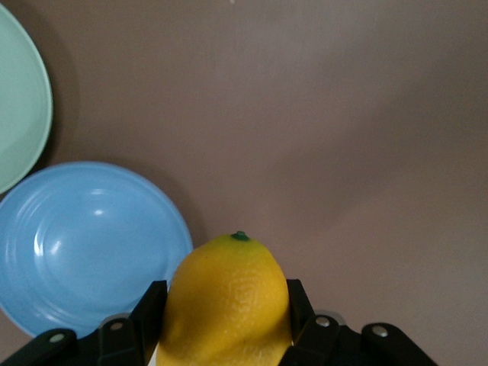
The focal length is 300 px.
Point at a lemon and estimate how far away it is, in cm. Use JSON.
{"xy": [226, 316], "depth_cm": 11.5}
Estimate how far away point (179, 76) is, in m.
0.29
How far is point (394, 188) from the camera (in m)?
0.32
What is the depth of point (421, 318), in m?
0.35
